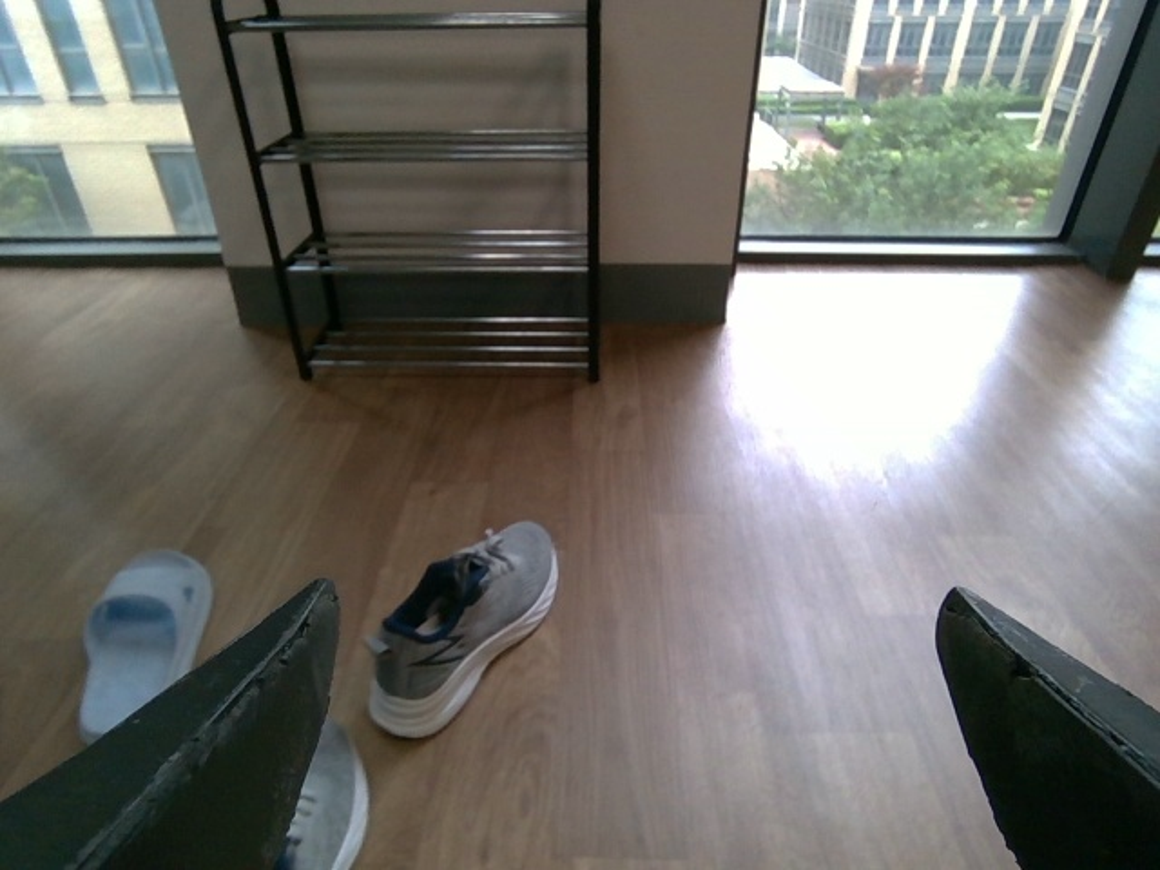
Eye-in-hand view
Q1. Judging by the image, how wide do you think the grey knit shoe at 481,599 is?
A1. The grey knit shoe at 481,599: about 9.7cm.

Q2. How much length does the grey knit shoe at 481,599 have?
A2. Approximately 24.3cm.

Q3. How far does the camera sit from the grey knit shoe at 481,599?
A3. That's 64.6cm.

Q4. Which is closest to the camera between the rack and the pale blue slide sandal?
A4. The pale blue slide sandal is closer.

